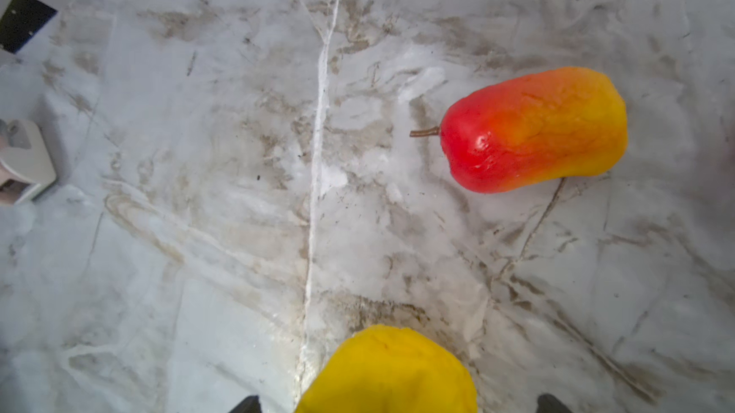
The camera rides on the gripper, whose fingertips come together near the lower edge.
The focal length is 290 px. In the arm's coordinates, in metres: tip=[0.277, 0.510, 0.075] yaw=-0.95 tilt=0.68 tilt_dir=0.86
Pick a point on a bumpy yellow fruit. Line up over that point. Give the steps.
Bumpy yellow fruit: at (393, 386)
Spot straight below the gripper: (396, 409)
Gap right in the picture ≈ 0.001 m
Gap up in the picture ≈ 0.009 m
Picture right, in the arm's axes = (cos(yaw), sin(yaw)) = (cos(-0.95), sin(-0.95)) = (0.582, -0.813)
Picture up, in the arm's axes = (-sin(yaw), cos(yaw)) = (0.813, 0.582)
Move = gap right × picture right + gap up × picture up = 0.001 × (0.582, -0.813) + 0.009 × (0.813, 0.582) = (0.008, 0.004) m
Target = tip + move = (0.277, 0.510) + (0.008, 0.004) = (0.285, 0.514) m
Length of the move = √(0.008² + 0.004²) = 0.009 m
Lined up to begin with (within 0.02 m)? 0.009 < 0.02, so yes
